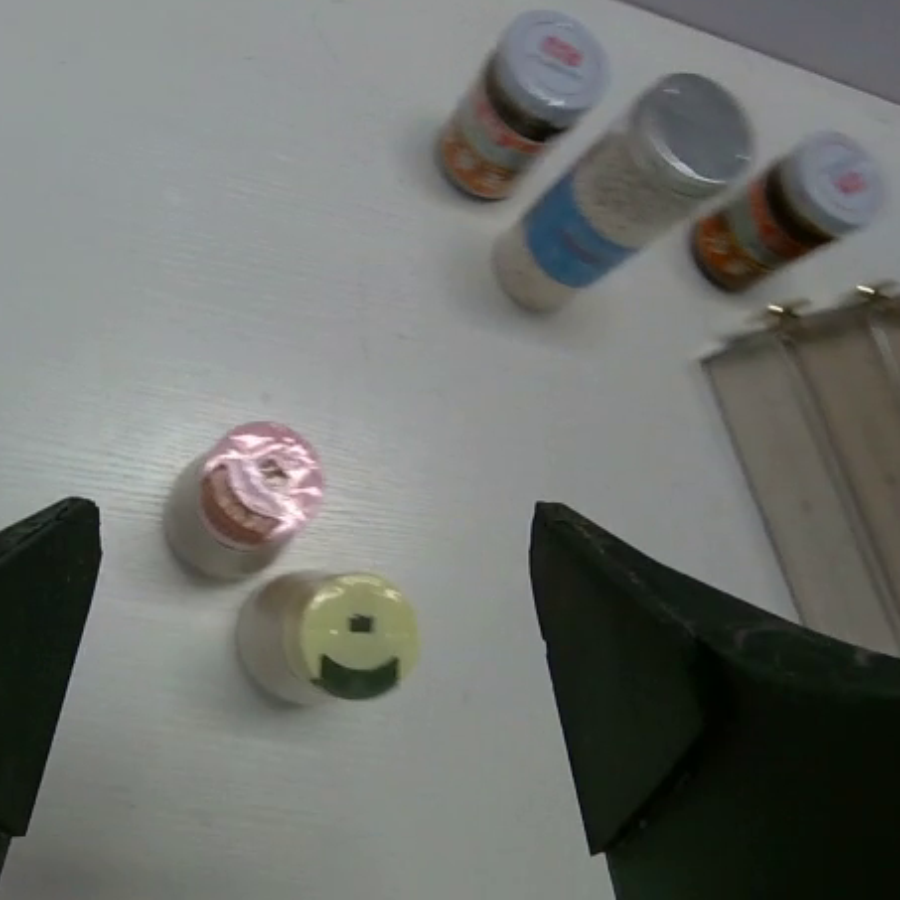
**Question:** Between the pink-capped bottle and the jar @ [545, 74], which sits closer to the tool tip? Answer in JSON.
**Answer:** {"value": "pink-capped bottle"}

